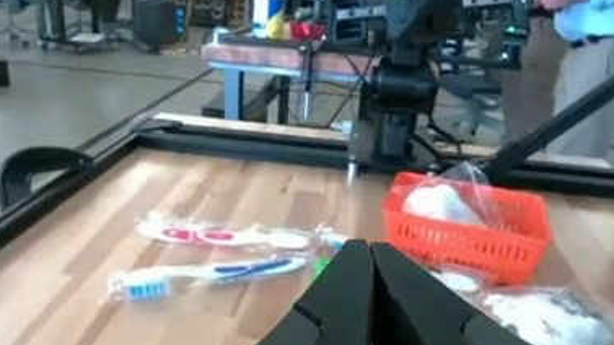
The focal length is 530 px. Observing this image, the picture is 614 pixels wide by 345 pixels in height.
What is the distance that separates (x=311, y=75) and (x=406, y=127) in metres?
1.106

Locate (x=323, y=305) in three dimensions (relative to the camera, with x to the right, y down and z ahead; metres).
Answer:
(0.002, 0.019, 0.074)

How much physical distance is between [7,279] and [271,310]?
0.225m

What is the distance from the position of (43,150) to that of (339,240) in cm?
35.6

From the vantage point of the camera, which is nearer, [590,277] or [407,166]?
[590,277]

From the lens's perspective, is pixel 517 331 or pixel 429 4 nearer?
pixel 517 331

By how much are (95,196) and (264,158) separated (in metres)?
0.243

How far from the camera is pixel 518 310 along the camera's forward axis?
1.387 feet

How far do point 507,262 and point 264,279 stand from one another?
225mm

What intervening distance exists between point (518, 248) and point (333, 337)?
1.493 feet

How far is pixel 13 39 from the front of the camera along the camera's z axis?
497.6 cm

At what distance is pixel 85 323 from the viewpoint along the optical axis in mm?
401

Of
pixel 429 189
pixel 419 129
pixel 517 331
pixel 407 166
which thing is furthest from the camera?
pixel 419 129

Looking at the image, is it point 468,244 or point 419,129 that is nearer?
point 468,244

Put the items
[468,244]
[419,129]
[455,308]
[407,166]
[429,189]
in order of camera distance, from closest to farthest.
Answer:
[455,308]
[468,244]
[429,189]
[407,166]
[419,129]

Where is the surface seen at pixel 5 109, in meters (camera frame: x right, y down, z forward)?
(-2.108, -0.438, 3.732)

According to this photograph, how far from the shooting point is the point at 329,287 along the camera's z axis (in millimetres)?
81

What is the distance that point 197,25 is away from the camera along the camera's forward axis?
488.8cm

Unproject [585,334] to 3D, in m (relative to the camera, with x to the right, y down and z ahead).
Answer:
(0.210, 0.122, 0.387)

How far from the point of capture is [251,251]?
51.8cm

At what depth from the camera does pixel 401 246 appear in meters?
0.517

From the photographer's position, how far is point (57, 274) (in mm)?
460

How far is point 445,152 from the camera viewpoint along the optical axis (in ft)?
2.546
